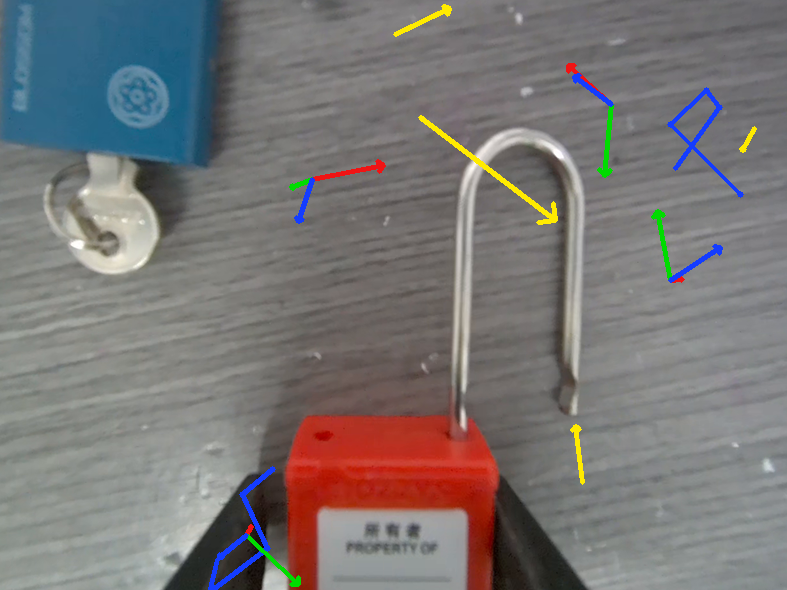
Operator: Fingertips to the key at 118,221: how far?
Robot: The fingertips are 7.5 cm from the key at 118,221.
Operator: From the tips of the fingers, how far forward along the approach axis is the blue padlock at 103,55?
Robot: Roughly 2.2 cm.
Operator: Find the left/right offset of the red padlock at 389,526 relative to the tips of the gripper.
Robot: Probably 0.3 cm to the right.
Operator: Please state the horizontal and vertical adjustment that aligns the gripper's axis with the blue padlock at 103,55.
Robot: That's 4.8 cm to the left and 8.2 cm up.
